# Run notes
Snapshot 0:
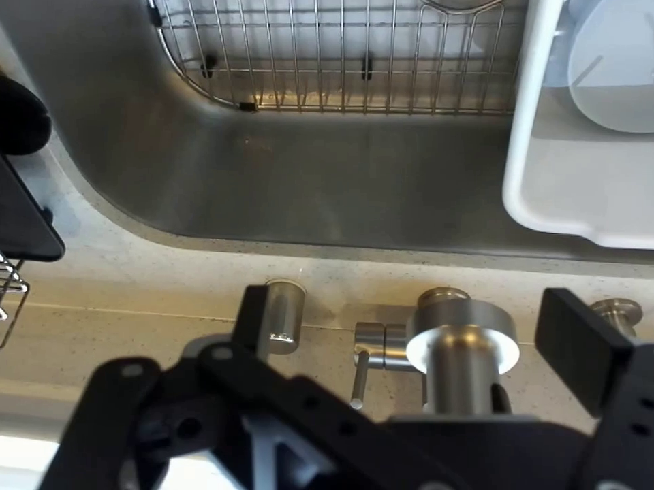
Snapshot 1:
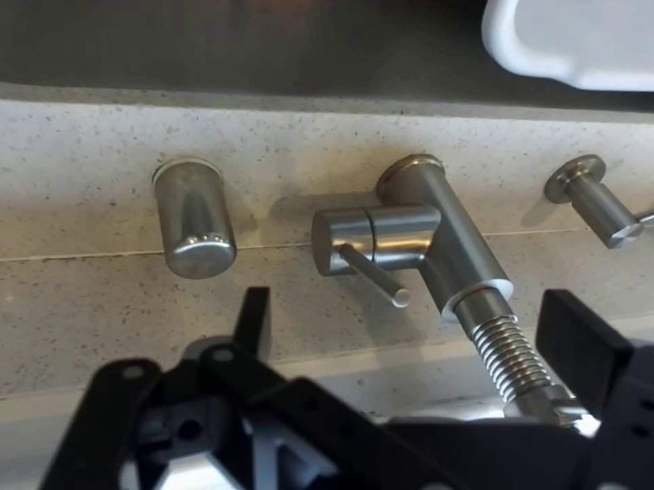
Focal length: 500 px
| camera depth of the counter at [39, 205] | 0.311 m |
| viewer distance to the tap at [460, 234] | 0.330 m |
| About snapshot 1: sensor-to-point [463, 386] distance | 0.362 m |
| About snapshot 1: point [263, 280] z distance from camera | 0.379 m |
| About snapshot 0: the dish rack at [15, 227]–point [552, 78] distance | 0.503 m |
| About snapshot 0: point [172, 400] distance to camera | 0.109 m |
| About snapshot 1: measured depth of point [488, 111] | 0.368 m |
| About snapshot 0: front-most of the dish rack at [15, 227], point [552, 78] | the dish rack at [15, 227] |
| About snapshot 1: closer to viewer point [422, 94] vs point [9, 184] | point [9, 184] |
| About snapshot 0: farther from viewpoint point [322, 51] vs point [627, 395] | point [322, 51] |
